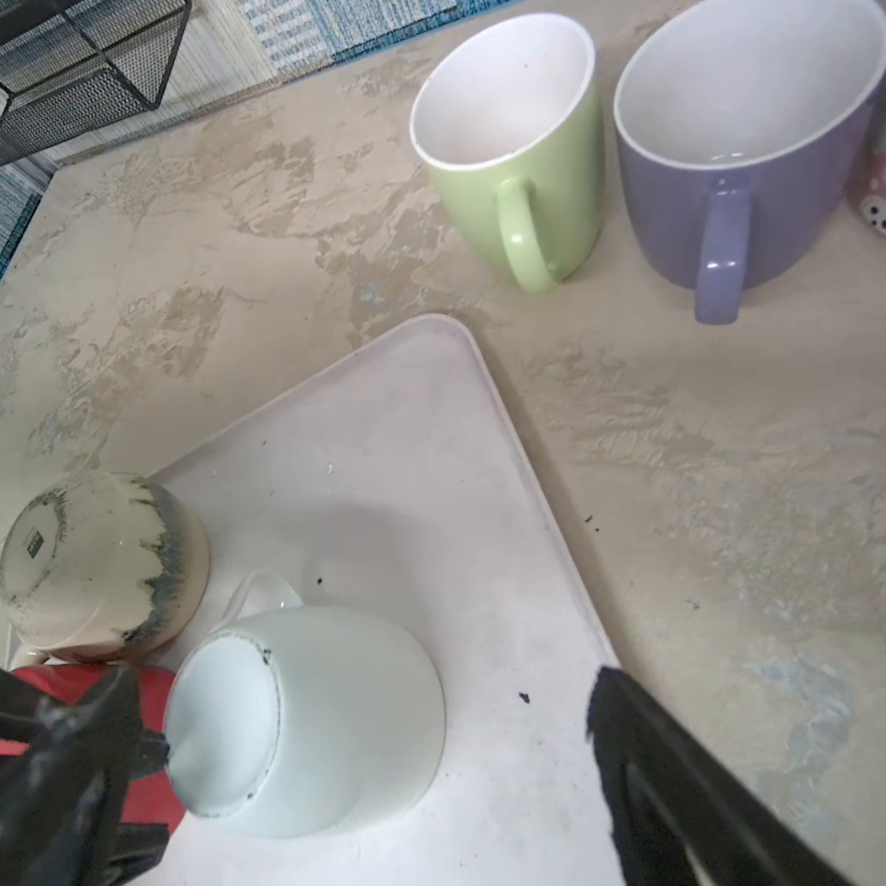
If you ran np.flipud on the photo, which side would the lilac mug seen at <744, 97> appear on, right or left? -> right
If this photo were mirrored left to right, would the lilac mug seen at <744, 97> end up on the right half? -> no
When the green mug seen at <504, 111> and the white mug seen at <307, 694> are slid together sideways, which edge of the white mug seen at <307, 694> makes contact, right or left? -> right
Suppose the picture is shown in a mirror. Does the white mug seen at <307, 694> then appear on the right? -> yes
